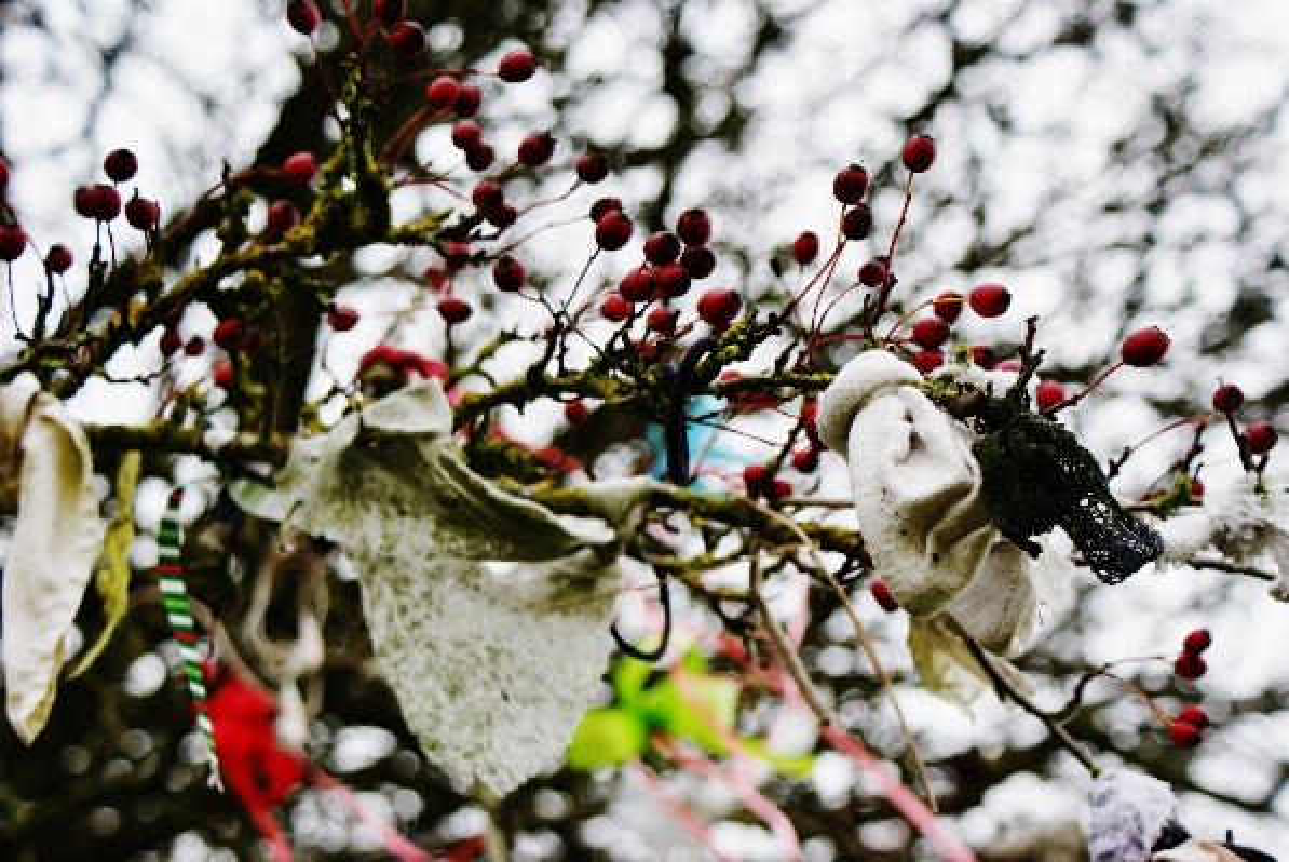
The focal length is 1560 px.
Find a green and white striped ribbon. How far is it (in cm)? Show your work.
Position in the image: (184, 623)
Edges: (171, 491), (216, 787)
Span in the image = sqrt((216 - 171)^2 + (787 - 491)^2) = 299 px
Actual span ≈ 8.4 cm
Depth = focal length * actual span / span in the image = 1560 * 8.4 / 299 = 43.8 cm
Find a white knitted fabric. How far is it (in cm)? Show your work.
Position in the image: (931, 504)
Edges: (849, 364), (1018, 653)
Span in the image = sqrt((1018 - 849)^2 + (653 - 364)^2) = 335 px
Actual span ≈ 7.4 cm
Depth = focal length * actual span / span in the image = 1560 * 7.4 / 335 = 34.5 cm
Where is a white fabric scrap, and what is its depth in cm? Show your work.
Position in the image: (465, 584)
Edges: (357, 415), (564, 748)
Span in the image = sqrt((564 - 357)^2 + (748 - 415)^2) = 392 px
Actual span ≈ 9.8 cm
Depth = focal length * actual span / span in the image = 1560 * 9.8 / 392 = 39.0 cm
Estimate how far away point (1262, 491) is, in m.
0.372
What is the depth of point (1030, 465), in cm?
33.1
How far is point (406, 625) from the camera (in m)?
0.388
